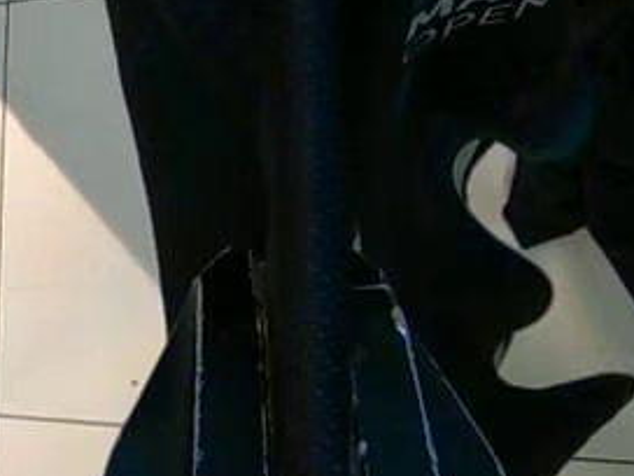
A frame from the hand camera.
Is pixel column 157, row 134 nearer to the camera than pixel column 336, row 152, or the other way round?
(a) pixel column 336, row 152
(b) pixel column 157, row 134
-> (a)
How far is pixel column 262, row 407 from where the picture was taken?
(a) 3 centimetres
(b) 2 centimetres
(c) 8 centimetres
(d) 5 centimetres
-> (c)
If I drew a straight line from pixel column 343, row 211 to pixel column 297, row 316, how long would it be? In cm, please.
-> 1 centimetre
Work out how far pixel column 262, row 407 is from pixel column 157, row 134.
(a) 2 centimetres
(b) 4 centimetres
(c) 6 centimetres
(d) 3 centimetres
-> (c)
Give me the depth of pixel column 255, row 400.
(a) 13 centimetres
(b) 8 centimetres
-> (b)
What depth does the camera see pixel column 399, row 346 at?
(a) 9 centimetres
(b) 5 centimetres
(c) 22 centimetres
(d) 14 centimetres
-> (a)
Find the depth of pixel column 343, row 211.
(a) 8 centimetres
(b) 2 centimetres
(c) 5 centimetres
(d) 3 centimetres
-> (a)
